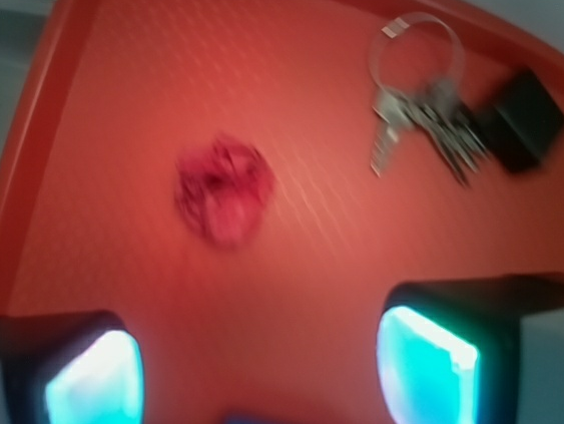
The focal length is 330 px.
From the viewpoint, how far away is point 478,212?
200 millimetres

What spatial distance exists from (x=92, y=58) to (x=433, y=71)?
19.9 cm

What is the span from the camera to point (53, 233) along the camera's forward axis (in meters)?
0.170

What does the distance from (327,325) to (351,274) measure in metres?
0.031

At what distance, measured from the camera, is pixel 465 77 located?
20.2cm

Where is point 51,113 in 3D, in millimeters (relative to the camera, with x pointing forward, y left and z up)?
(167, 125, 54)

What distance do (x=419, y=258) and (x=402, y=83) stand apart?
0.103 meters

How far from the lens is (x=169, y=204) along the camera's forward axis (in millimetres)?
178

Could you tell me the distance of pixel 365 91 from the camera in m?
0.193

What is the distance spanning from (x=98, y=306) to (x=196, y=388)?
0.070 meters

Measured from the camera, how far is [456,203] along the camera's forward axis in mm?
198

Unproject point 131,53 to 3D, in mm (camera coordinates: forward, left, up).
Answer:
(179, 85, 90)

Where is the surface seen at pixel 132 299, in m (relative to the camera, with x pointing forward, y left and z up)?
(0.173, 0.081, -0.047)

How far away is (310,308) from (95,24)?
0.661ft

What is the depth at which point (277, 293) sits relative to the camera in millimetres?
182

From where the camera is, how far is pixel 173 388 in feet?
0.567

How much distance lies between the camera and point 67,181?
0.564 ft

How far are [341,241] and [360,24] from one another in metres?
0.128
